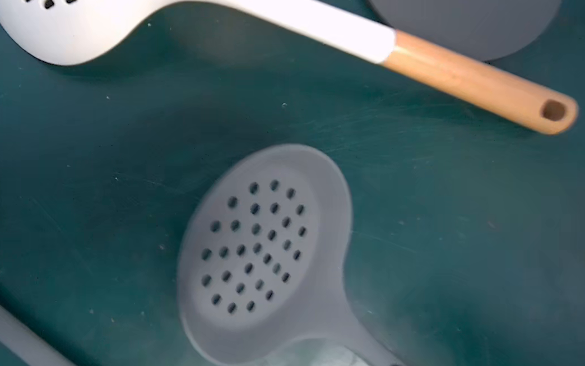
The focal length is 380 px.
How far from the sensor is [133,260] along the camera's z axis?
187 millimetres

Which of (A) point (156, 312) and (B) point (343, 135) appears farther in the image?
(B) point (343, 135)

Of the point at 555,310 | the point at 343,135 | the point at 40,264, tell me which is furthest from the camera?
the point at 555,310

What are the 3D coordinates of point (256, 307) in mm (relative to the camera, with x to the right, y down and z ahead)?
(-20, 58, 192)

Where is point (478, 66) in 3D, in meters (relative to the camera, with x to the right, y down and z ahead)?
(0.091, -0.057, 0.224)

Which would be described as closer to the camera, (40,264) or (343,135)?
(40,264)

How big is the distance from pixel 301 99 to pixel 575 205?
17.2 cm

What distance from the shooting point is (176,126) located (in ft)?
0.656

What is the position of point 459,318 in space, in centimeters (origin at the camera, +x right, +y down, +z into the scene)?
(8.7, 6.9, 24.4)

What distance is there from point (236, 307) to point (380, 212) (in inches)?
3.89

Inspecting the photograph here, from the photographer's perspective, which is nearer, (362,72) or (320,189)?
(320,189)

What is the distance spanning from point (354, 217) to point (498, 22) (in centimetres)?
14.5

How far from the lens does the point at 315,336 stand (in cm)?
20.9

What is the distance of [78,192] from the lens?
0.180 m

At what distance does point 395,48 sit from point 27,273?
21.5 cm

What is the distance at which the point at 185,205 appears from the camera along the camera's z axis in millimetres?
198

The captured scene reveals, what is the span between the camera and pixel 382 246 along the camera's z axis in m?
0.233

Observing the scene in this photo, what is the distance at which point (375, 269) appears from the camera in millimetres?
230

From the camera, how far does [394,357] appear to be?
228 millimetres

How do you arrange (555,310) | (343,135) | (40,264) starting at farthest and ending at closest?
(555,310) > (343,135) > (40,264)

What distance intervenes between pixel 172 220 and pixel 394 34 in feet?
0.469

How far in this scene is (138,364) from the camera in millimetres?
184
